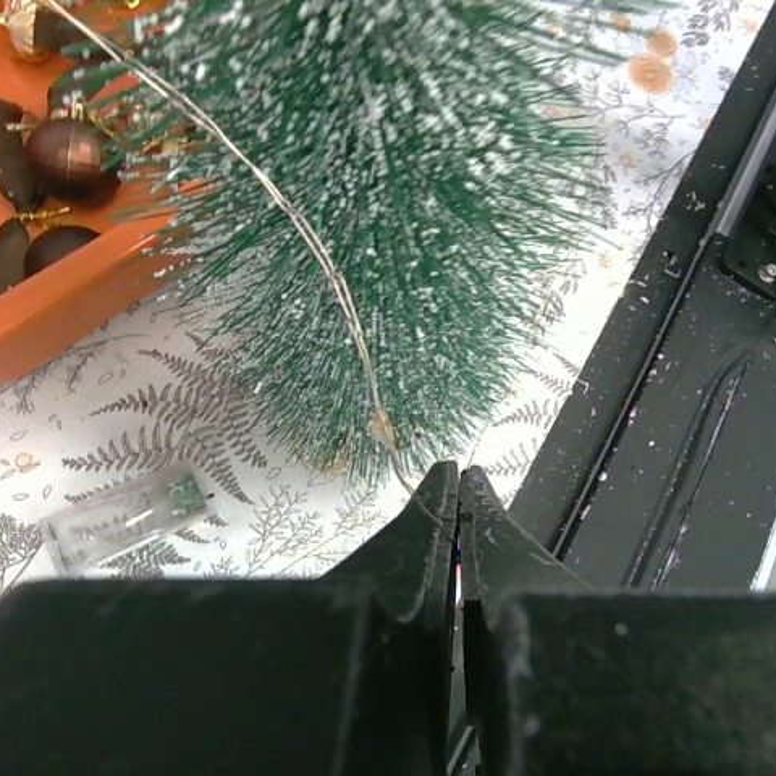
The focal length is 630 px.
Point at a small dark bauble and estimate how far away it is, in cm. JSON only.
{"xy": [68, 154], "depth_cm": 34.0}
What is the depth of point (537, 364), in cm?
41.8
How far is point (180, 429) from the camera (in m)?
0.355
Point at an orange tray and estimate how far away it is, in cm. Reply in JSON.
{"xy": [26, 327], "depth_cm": 25.5}
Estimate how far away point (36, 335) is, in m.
0.302
